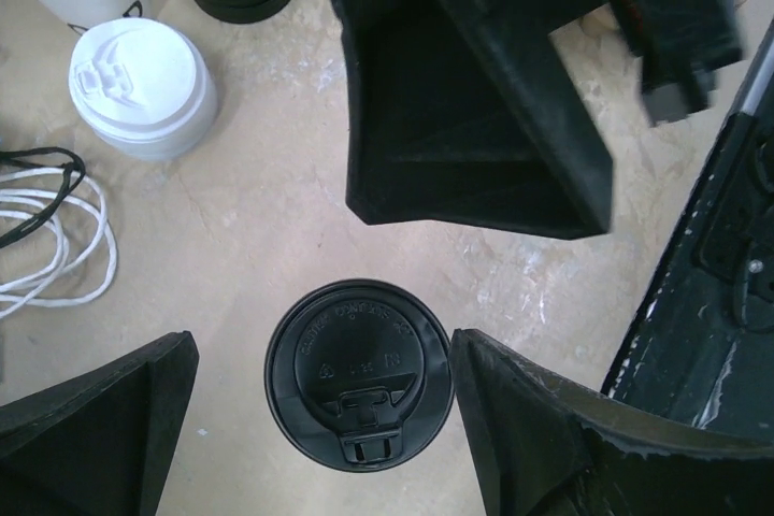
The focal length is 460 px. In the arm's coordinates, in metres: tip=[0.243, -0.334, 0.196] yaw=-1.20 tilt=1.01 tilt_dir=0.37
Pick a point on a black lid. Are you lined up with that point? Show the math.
Black lid: at (359, 384)
Spot straight below the gripper: (331, 342)
Error right in the image ≈ 0.012 m
Error up in the image ≈ -0.019 m
Image right, in the arm's axes = (cos(yaw), sin(yaw)) = (cos(-1.20), sin(-1.20)) = (0.362, -0.932)
Image up, in the arm's axes = (-sin(yaw), cos(yaw)) = (0.932, 0.362)
Move = error right × image right + error up × image up = 0.012 × (0.362, -0.932) + (-0.019) × (0.932, 0.362) = (-0.013, -0.018) m
Goal = tip + move = (0.243, -0.334) + (-0.013, -0.018) = (0.230, -0.352) m
Length of the move = √((-0.013)² + (-0.018)²) = 0.022 m
Lined up (within 0.02 m)? 0.022 ≥ 0.02, so no
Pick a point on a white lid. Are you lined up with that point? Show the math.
White lid: at (134, 72)
Spot straight below the gripper: (331, 342)
Error right in the image ≈ -0.134 m
Error up in the image ≈ 0.176 m
Image right, in the arm's axes = (cos(yaw), sin(yaw)) = (cos(-1.20), sin(-1.20)) = (0.362, -0.932)
Image up, in the arm's axes = (-sin(yaw), cos(yaw)) = (0.932, 0.362)
Move = error right × image right + error up × image up = -0.134 × (0.362, -0.932) + 0.176 × (0.932, 0.362) = (0.116, 0.189) m
Goal = tip + move = (0.243, -0.334) + (0.116, 0.189) = (0.359, -0.145) m
Length of the move = √(0.116² + 0.189²) = 0.222 m
Lined up (within 0.02 m)? 0.222 ≥ 0.02, so no
